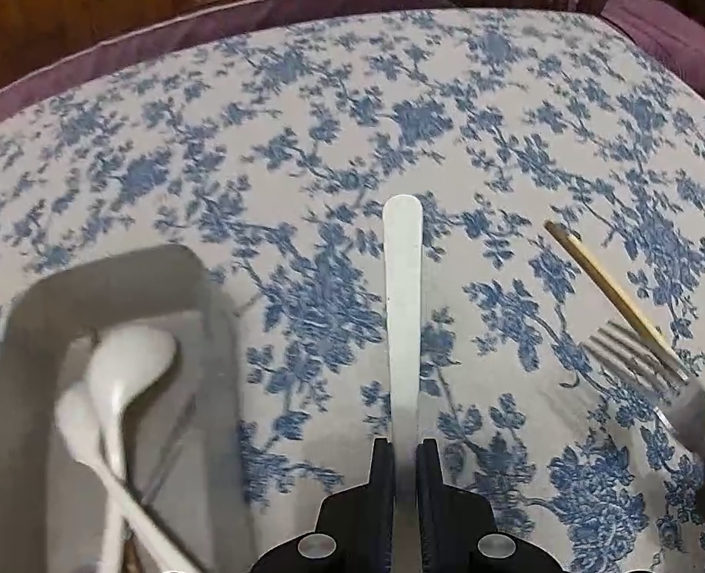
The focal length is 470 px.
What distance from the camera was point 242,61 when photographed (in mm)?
478

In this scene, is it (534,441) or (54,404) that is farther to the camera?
(54,404)

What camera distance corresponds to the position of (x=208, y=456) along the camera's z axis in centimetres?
21.0

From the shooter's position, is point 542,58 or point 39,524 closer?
point 39,524

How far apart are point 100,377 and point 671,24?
4.301 feet

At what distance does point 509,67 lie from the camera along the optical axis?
43.6 cm

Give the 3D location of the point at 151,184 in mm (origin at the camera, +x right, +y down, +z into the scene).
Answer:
(-161, -83, 349)

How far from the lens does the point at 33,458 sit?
0.198m

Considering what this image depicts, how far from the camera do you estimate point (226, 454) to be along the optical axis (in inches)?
8.28

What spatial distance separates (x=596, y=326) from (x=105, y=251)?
0.325 meters

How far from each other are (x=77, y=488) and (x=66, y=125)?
41.8 centimetres

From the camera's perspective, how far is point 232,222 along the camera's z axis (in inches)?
12.22

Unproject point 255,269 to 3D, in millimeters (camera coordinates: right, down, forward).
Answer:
(-59, -11, 282)

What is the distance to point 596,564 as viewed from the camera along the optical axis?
16.3 cm

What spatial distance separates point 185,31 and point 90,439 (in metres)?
0.955

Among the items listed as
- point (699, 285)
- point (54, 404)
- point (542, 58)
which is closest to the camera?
point (54, 404)

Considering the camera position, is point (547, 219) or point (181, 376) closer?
point (181, 376)

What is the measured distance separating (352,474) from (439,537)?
5.14 inches

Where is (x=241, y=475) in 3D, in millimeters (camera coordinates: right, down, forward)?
(-54, 87, 205)

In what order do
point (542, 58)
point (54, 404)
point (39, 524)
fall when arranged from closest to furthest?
point (39, 524), point (54, 404), point (542, 58)

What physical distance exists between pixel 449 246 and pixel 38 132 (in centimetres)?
49.7

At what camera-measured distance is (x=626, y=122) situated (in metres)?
0.372

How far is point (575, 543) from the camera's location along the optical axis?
0.559 ft
